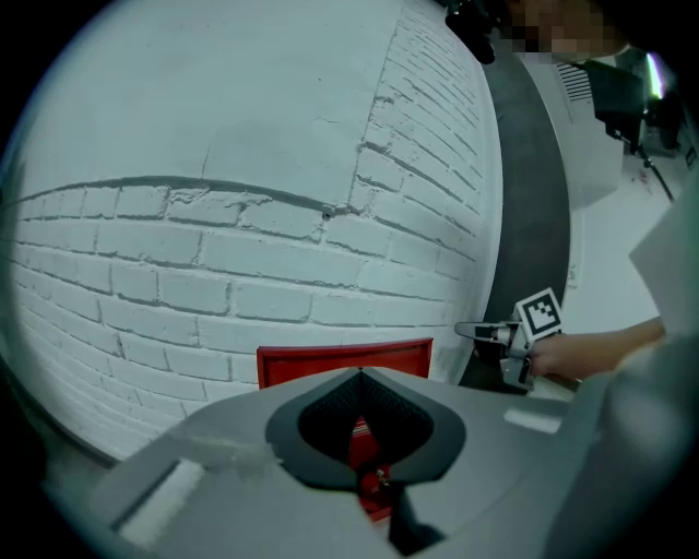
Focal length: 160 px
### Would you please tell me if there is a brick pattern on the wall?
Yes, there is.

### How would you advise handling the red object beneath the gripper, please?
Grip it gently by an edge and keep it level, so that anything inside stays put.

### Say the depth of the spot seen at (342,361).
28.0 centimeters.

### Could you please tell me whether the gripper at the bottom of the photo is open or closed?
Partly open

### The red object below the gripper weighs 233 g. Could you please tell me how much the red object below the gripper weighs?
233 g

